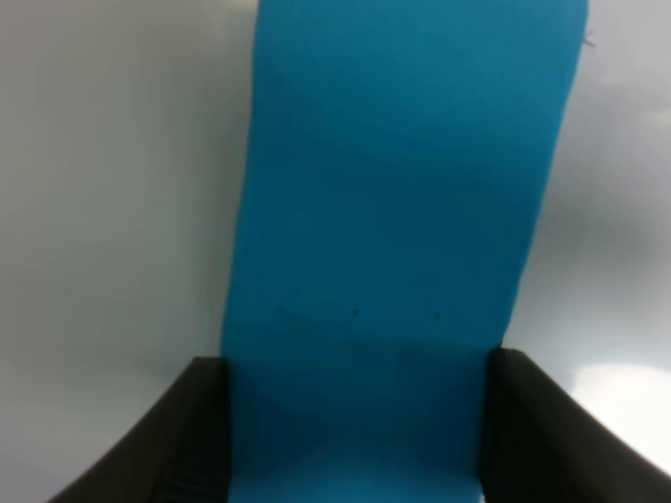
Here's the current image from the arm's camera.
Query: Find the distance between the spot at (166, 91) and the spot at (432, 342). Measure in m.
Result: 0.062 meters
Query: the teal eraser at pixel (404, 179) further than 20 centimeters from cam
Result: no
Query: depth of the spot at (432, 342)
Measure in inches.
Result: 4.6 inches
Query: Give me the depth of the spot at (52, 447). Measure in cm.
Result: 13.3 centimeters
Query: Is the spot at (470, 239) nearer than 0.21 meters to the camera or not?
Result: yes
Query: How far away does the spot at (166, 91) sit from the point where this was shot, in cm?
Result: 11.5 centimeters
